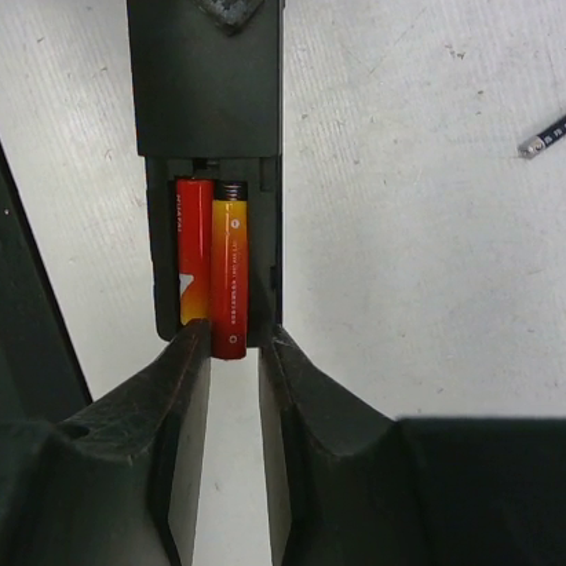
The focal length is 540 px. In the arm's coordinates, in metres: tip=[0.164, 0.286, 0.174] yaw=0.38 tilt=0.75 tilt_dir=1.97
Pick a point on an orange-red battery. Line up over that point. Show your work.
Orange-red battery: at (229, 300)
Spot straight below the gripper: (232, 333)
Error right in the image ≈ -0.001 m
Error up in the image ≈ 0.010 m
Image right, in the arm's axes = (cos(yaw), sin(yaw)) = (cos(0.38), sin(0.38)) = (0.929, 0.371)
Image up, in the arm's axes = (-sin(yaw), cos(yaw)) = (-0.371, 0.929)
Move = error right × image right + error up × image up = -0.001 × (0.929, 0.371) + 0.010 × (-0.371, 0.929) = (-0.005, 0.009) m
Goal = tip + move = (0.164, 0.286) + (-0.005, 0.009) = (0.159, 0.295) m
Length of the move = √((-0.005)² + 0.009²) = 0.010 m
Lined up before the move (within 0.02 m)? 0.010 < 0.02, so yes
